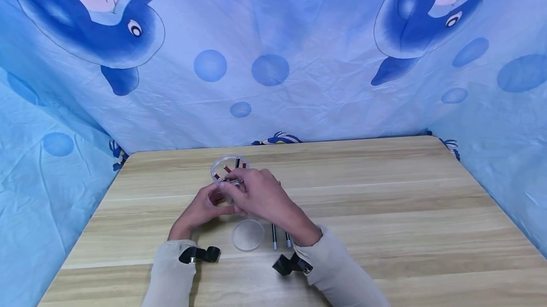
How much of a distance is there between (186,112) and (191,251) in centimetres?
36.8

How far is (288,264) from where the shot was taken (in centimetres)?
31.1

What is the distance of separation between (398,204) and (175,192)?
0.582 metres

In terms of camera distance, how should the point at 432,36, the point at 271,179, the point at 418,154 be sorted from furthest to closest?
the point at 418,154, the point at 432,36, the point at 271,179

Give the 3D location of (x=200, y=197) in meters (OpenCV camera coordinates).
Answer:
(-0.169, 0.107, 0.431)

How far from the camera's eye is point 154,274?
0.343 metres

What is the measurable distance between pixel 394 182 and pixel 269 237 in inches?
14.64

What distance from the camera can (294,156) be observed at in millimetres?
618

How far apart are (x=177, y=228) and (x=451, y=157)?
2.468 ft

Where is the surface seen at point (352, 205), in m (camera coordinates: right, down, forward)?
(0.191, 0.150, 0.509)

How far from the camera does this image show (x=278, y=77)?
0.479 m

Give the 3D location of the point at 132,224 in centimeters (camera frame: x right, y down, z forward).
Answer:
(-35.0, 19.0, 47.7)

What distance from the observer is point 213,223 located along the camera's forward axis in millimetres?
471

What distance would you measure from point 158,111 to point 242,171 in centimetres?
35.8

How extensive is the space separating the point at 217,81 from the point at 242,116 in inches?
4.82

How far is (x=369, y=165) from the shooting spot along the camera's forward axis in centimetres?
57.6

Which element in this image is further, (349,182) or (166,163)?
(166,163)

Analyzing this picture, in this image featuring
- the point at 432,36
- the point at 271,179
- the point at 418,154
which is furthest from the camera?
the point at 418,154

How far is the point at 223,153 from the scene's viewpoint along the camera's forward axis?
0.641 meters

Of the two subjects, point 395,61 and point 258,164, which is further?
point 258,164

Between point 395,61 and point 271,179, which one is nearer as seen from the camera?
point 271,179

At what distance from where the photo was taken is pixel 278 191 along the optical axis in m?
0.306

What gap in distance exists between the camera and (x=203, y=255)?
39.3 cm
